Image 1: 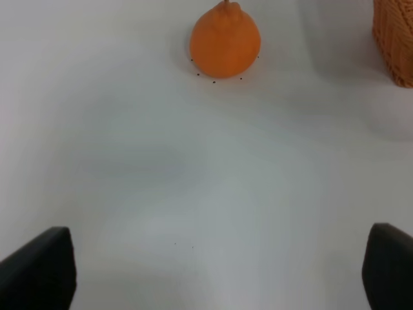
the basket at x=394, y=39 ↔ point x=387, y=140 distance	4.4 inches
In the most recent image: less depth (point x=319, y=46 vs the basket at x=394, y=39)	The basket at x=394, y=39
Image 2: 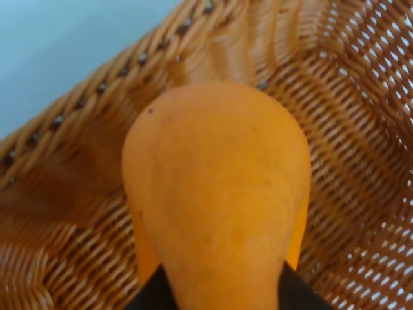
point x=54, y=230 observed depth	8.2 inches
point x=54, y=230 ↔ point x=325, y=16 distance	7.8 inches
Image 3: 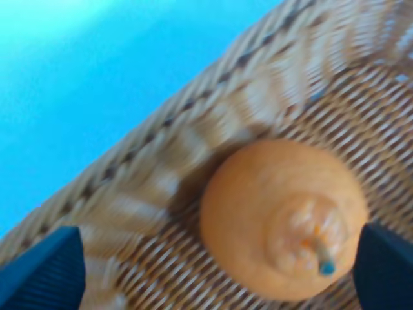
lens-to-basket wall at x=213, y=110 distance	6.7 inches
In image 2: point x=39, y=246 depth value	8.2 inches
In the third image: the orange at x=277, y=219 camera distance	6.7 inches
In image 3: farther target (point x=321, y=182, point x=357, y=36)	Point x=357, y=36
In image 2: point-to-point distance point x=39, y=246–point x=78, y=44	4.9 inches
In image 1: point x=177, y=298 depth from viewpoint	13.8 inches
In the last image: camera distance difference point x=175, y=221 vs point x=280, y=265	2.7 inches
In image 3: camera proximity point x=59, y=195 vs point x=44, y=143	Point x=59, y=195
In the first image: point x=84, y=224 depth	15.2 inches
